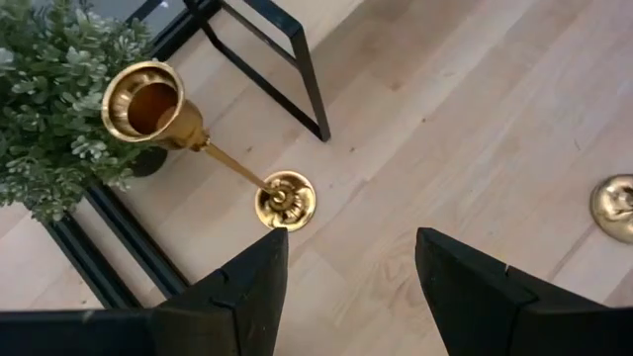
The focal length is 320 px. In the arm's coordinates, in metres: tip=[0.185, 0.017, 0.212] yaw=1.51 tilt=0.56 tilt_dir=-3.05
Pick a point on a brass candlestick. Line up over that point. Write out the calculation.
Brass candlestick: pixel (611, 194)
Going straight down, the gripper lands at: (350, 244)
Error right in the picture ~ 0.253 m
Error up in the picture ~ 0.046 m
Picture right, in the arm's axes = (cos(yaw), sin(yaw)) = (cos(1.51), sin(1.51)) = (0.061, 0.998)
Picture up, in the arm's axes = (-sin(yaw), cos(yaw)) = (-0.998, 0.061)
Move = error right * picture right + error up * picture up = 0.253 * (0.061, 0.998) + 0.046 * (-0.998, 0.061) = (-0.030, 0.255) m
New position = tip + move = (0.185, 0.017) + (-0.030, 0.255) = (0.155, 0.272) m
Length of the move = sqrt((-0.030)**2 + 0.255**2) = 0.257 m
Lined up before moving (within 0.02 m)? 0.257 >= 0.02, so no
